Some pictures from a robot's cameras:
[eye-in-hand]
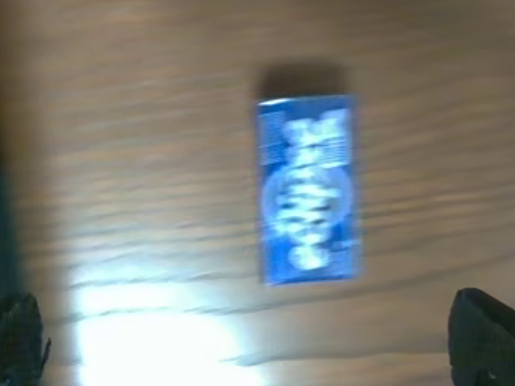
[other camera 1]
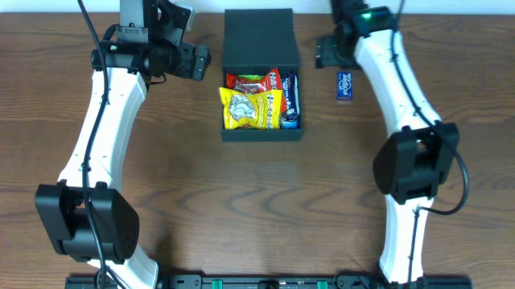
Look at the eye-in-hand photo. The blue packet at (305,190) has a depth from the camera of 207 mm.
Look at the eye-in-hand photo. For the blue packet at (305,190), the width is 39 mm.
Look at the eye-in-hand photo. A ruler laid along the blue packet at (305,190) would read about 77 mm.
